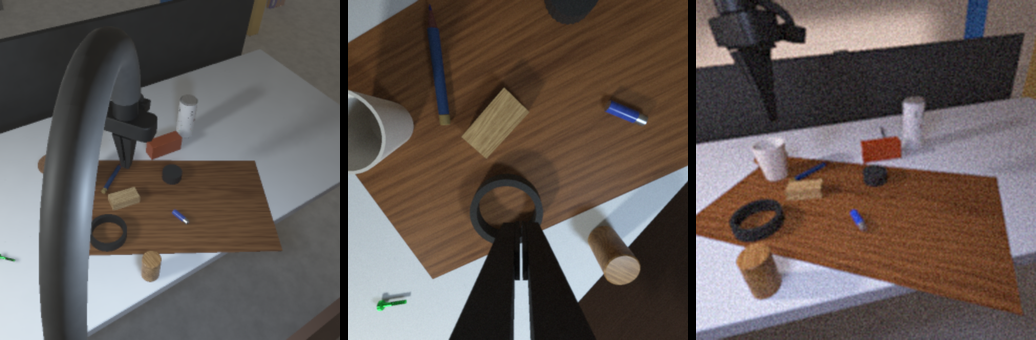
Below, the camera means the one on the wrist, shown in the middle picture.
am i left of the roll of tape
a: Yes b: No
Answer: b
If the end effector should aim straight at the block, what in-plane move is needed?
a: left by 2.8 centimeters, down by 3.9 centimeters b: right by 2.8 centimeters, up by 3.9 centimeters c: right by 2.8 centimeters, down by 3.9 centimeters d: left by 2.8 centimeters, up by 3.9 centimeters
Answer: d
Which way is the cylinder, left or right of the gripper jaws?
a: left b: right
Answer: b
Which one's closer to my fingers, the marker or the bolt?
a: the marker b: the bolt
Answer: a
